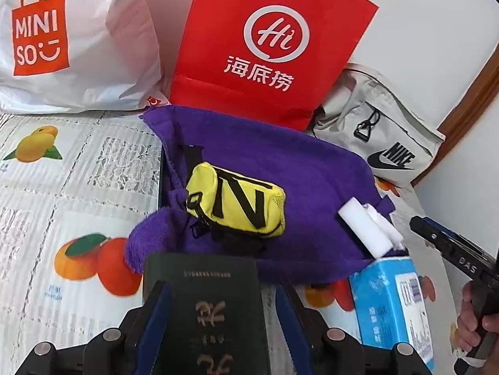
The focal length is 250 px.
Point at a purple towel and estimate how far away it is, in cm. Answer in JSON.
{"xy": [319, 175], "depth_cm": 35.5}
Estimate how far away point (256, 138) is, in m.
0.32
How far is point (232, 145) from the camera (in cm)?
31.4
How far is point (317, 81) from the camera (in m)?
0.29
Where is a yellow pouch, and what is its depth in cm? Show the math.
Location: (226, 200)
Edges: (187, 190), (285, 221)
Apparent size = √((285 - 187)² + (221 - 190)²) = 103 px
Physical size ≈ 10.5 cm
Depth = focal length · physical size / apparent size = 250 · 10.5 / 103 = 25.5 cm
